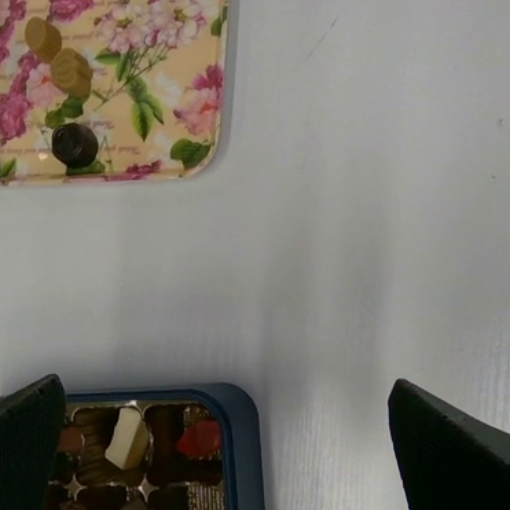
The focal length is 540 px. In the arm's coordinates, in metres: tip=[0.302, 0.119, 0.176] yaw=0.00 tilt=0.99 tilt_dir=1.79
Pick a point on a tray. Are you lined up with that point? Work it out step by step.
Tray: pixel (191, 150)
Where the gripper would land, going straight down: (320, 382)
Error right in the image ≈ -0.075 m
Error up in the image ≈ 0.141 m
Image right, in the arm's axes = (cos(yaw), sin(yaw)) = (cos(0.00), sin(0.00)) = (1.000, 0.000)
Image up, in the arm's axes = (-sin(yaw), cos(yaw)) = (0.000, 1.000)
Move = error right × image right + error up × image up = -0.075 × (1.000, 0.000) + 0.141 × (0.000, 1.000) = (-0.075, 0.141) m
Target = tip + move = (0.302, 0.119) + (-0.075, 0.141) = (0.227, 0.260) m
Distance to move = √((-0.075)² + 0.141²) = 0.160 m
Lined up (within 0.02 m)? 0.160 ≥ 0.02, so no
